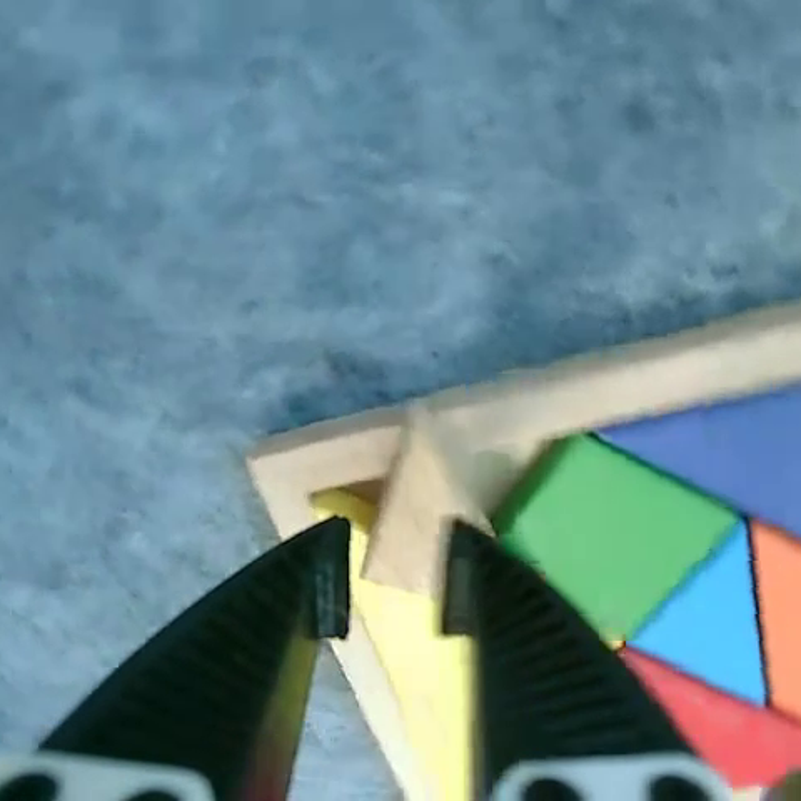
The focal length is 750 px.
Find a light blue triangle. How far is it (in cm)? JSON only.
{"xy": [703, 633], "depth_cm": 14.9}
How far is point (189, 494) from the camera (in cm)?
15.3
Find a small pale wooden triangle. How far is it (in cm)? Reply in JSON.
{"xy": [424, 496], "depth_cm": 13.7}
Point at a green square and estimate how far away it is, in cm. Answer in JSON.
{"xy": [613, 529], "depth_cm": 13.9}
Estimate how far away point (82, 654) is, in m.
0.175
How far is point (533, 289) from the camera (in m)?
0.129
